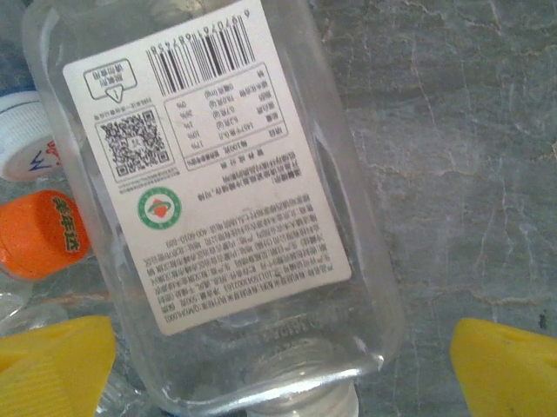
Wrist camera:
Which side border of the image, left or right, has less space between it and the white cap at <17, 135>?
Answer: left
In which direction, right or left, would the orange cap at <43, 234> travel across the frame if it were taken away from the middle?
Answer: left
